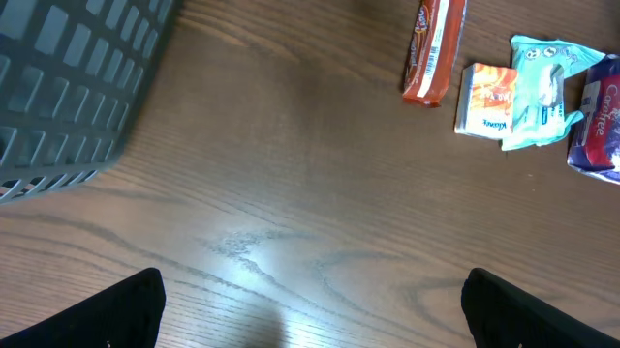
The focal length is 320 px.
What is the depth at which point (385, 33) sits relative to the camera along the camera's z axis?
13.81 inches

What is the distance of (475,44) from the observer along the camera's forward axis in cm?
36.3

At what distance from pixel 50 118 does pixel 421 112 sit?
0.332 meters

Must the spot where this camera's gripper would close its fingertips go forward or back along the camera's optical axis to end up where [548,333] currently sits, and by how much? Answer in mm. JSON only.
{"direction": "back", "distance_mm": 34}

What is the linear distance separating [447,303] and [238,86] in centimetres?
33.9

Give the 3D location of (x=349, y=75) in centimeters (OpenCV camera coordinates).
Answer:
(4.0, -11.0, 34.8)

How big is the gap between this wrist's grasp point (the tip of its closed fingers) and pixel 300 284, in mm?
265

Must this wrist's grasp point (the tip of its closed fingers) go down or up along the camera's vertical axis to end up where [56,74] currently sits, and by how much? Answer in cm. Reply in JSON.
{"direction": "up", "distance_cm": 9.4}

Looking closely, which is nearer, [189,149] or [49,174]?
[49,174]

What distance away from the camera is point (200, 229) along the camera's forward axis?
336 millimetres

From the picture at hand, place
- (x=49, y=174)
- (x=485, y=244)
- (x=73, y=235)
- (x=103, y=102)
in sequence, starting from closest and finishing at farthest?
(x=49, y=174), (x=103, y=102), (x=73, y=235), (x=485, y=244)

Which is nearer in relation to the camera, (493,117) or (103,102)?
(103,102)

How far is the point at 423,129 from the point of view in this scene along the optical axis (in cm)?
35.6

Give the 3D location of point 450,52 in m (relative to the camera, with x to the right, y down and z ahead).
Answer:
(0.143, -0.127, 0.324)

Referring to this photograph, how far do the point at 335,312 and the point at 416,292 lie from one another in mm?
95

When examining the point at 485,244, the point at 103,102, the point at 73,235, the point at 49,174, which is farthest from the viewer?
the point at 485,244

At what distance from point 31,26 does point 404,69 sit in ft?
1.037

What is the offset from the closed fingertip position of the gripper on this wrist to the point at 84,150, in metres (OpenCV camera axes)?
(-0.185, -0.054, 0.159)

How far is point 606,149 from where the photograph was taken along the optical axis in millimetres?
315

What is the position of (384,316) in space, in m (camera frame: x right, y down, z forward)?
(0.080, 0.161, 0.354)

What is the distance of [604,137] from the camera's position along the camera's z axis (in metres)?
0.318

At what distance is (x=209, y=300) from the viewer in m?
0.337

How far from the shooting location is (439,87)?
0.326 meters

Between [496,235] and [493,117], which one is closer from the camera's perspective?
[493,117]

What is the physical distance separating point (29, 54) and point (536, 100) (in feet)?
1.354

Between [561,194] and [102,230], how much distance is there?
520mm

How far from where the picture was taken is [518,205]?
366 millimetres
